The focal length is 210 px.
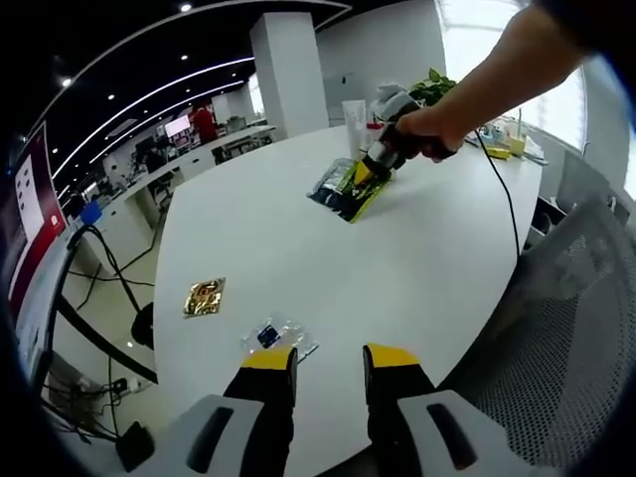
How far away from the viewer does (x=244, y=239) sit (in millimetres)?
352

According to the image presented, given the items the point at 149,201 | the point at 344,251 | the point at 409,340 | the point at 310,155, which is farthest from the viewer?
the point at 149,201

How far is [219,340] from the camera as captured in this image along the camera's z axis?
0.682ft

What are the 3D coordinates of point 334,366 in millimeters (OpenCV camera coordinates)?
(6, 108, 176)

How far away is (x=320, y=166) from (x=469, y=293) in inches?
20.20

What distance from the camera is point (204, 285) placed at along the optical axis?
0.28 meters

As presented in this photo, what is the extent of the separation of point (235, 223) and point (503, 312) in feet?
1.56

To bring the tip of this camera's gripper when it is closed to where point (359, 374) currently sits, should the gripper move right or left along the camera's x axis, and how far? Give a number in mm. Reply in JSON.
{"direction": "right", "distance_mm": 31}

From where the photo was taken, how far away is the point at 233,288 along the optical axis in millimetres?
268

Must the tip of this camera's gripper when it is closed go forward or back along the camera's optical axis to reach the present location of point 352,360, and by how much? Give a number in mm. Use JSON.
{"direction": "forward", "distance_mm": 53}

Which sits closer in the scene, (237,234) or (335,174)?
(237,234)

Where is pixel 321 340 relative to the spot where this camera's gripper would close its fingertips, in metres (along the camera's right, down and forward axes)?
(-0.004, 0.039, 0.074)

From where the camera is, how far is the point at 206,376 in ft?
0.56

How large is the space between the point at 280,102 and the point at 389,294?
9.376ft

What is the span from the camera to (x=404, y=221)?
32.6 centimetres

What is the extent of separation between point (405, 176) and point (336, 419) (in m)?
0.49

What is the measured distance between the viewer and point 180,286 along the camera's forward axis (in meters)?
0.28

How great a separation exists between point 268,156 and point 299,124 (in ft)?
7.05

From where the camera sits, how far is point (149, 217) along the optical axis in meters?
2.19

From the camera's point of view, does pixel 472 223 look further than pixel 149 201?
No

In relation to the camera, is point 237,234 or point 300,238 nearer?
point 300,238

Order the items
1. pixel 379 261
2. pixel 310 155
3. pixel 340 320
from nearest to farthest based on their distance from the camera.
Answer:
pixel 340 320 → pixel 379 261 → pixel 310 155

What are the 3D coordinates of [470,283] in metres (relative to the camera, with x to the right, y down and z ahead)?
(0.177, 0.040, 0.214)

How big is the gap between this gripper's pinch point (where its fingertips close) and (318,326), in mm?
91

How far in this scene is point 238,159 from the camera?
90.2cm

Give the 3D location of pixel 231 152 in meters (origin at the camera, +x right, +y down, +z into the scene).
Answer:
(-1.908, -1.949, 3.514)

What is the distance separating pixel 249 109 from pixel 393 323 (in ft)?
21.47
